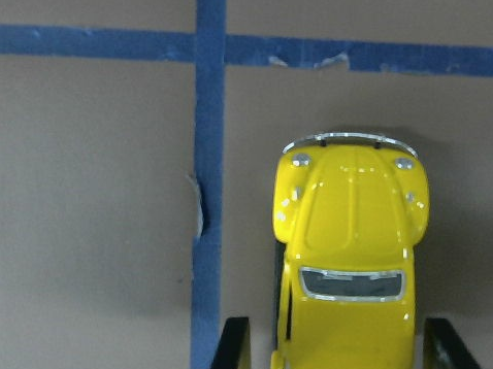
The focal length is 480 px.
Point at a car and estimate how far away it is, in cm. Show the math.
Pixel: (352, 190)
Edge pixels: (278, 274), (413, 276)
Size in pixels = √((413 − 278)² + (276 − 274)²) = 135 px
True size ≈ 4.1 cm
Distance from the camera = focal length × true size ÷ size in pixels = 480 × 4.1 ÷ 135 = 14.6 cm
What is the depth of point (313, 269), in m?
0.139
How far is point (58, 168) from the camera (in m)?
0.168
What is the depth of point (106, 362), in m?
0.176
